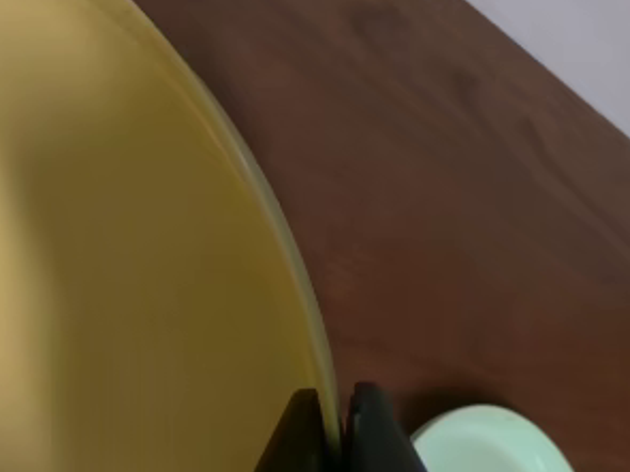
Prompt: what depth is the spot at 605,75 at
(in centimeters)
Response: 55.2 cm

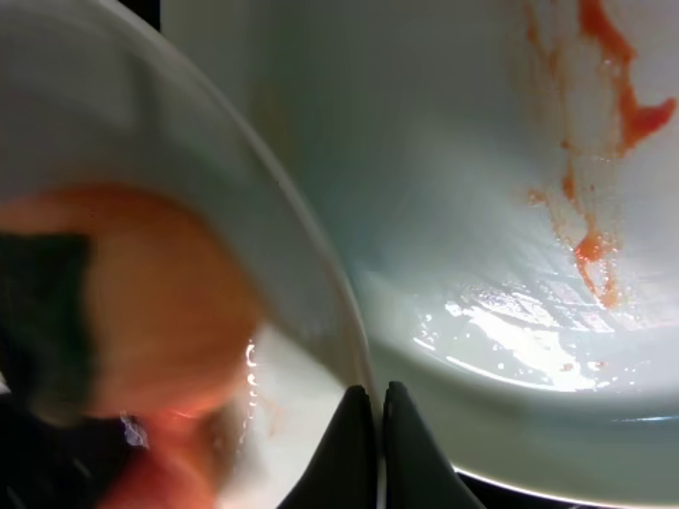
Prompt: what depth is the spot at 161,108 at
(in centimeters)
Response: 10.4 cm

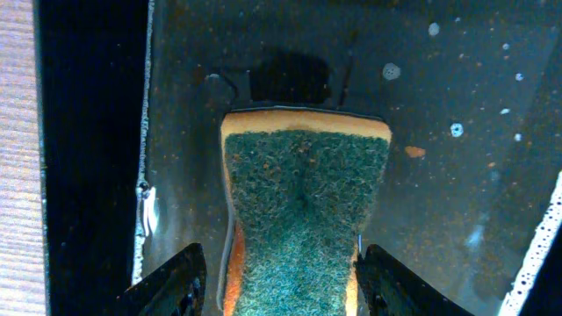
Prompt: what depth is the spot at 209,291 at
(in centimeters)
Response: 12.8 cm

